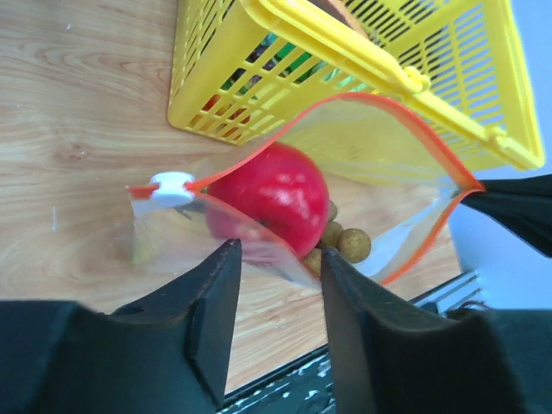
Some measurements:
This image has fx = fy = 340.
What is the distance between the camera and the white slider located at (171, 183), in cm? 12.6
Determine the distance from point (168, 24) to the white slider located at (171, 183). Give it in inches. 14.8
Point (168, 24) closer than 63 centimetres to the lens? yes
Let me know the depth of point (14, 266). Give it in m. 0.277
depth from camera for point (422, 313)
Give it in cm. 7.7
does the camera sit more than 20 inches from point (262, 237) no
